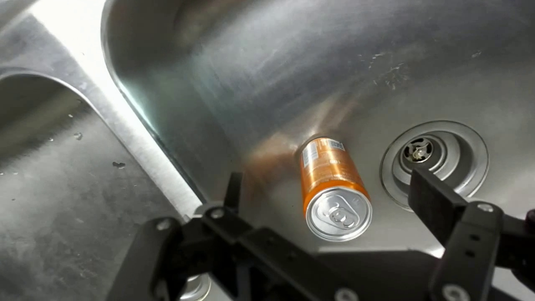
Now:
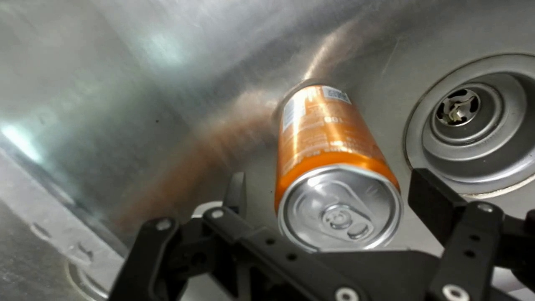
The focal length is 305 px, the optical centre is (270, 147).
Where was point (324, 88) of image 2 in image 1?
[328, 140]
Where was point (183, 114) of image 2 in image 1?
[239, 154]
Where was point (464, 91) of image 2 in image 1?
[422, 139]
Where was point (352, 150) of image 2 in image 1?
[345, 179]
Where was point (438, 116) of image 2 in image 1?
[405, 155]
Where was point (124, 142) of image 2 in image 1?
[218, 172]
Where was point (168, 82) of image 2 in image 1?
[231, 134]
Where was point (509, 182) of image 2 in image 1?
hidden
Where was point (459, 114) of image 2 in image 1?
[420, 154]
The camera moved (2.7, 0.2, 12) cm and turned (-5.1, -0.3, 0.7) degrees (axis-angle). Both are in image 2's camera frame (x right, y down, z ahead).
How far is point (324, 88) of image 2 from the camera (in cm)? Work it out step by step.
Match in image 1: (328, 140)
Lens distortion: small
With the camera's turn undone = (328, 140) rotated by (5.1, 0.3, -0.7) degrees = (330, 112)
Parallax in y = 112 - 88 = 24 px
Pixels from centre = 112 - 147 = -35 px
Depth = (focal length × move down - pixels from centre × move ahead) / parallax = (305 × 0.2 - (-35) × 12) / 24 = (61 - (-420)) / 24 = 481 / 24 = 20.0 cm
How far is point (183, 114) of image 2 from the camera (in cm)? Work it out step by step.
Match in image 1: (239, 154)
Lens distortion: small
With the camera's turn undone = (239, 154) rotated by (5.1, 0.3, -0.7) degrees = (240, 127)
Parallax in x = 240 - 183 = 57 px
Pixels from centre = 240 - 270 = -30 px
Depth = (focal length × move right - pixels from centre × move ahead) / parallax = (305 × 2.7 - (-30) × 12) / 57 = (823.5 - (-360)) / 57 = 1183.5 / 57 = 20.8 cm
